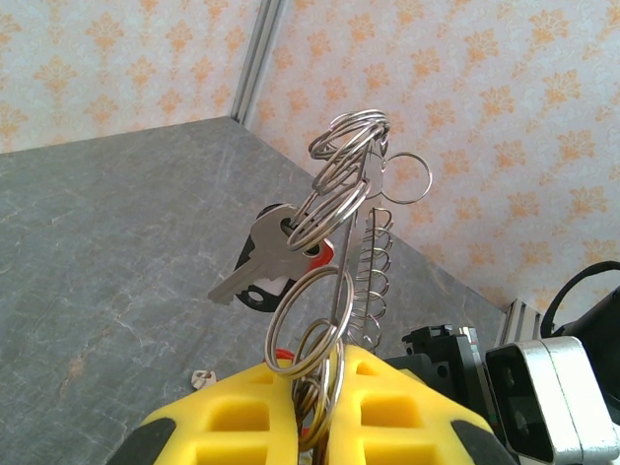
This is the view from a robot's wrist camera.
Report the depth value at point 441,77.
69 cm
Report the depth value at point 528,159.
66 cm
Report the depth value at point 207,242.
55 cm
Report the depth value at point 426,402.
7 cm
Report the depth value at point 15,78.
51 cm
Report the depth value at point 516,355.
16 cm
